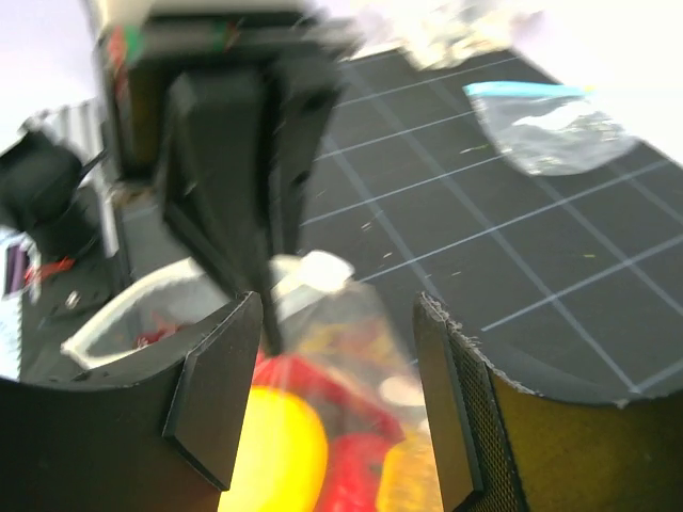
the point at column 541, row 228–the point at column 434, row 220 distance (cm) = 12.5
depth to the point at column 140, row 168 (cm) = 16.4
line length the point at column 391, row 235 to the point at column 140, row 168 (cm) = 35.1
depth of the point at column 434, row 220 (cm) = 50.0
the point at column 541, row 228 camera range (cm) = 48.9
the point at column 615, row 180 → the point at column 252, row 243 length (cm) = 55.1
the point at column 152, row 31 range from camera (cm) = 10.5
